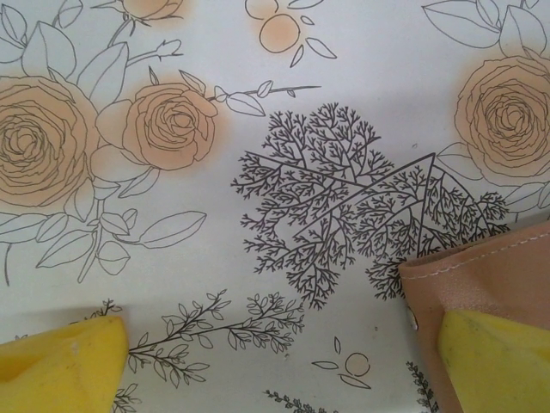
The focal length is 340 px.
> Is the separation between the surface at (60, 205) and the camera under 70 mm?
Nope.
> Has the surface at (479, 198) got more than 200 mm of space between it and the camera?
Nope.
> What's the distance to the surface at (353, 266) from the camera position? Roughly is fine.
The camera is 100 mm from the surface at (353, 266).
> What is the depth value of the surface at (225, 214)? Roughly is fine.
Maybe 99 mm.
> Between the surface at (353, 266) and the surface at (302, 91), how far is it? Roughly is fine.
I get 55 mm.
